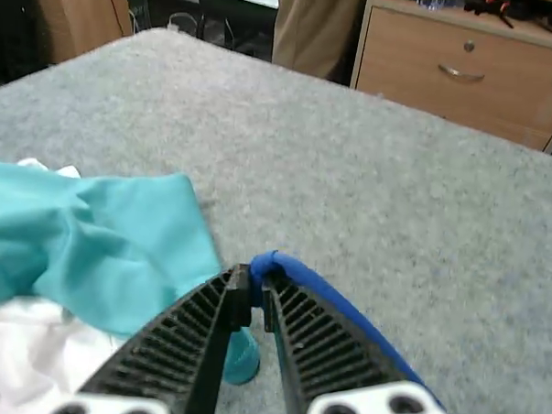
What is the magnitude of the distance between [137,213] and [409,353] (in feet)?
0.615

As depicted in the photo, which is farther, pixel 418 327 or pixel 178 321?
pixel 418 327

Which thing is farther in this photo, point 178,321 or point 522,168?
point 522,168

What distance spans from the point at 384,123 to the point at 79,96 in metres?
0.299

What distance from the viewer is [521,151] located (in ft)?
1.261

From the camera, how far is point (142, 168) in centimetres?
33.7

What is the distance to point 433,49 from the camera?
0.972 m

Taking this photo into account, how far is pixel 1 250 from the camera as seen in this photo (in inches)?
7.96

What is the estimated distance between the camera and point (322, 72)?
123.0cm

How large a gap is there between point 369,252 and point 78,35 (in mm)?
1806

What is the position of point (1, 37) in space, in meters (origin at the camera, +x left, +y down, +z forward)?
(1.074, -0.664, 1.606)

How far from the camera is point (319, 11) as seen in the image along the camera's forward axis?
3.671 feet

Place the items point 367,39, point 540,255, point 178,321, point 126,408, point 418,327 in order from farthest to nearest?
point 367,39, point 540,255, point 418,327, point 178,321, point 126,408

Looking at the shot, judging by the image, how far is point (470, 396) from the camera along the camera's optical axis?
0.223 m

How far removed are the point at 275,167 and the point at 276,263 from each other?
22.2cm

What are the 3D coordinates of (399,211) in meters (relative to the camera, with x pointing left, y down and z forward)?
(-0.094, 0.003, 0.319)

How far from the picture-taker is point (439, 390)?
0.736ft

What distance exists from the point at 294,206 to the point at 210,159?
8.7 centimetres

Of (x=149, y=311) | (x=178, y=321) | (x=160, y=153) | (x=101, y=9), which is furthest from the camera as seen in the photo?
(x=101, y=9)

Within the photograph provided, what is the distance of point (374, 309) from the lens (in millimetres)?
257

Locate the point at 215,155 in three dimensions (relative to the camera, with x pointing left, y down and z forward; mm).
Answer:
(52, -44, 354)

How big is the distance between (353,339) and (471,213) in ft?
0.866

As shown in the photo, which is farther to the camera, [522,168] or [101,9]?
[101,9]
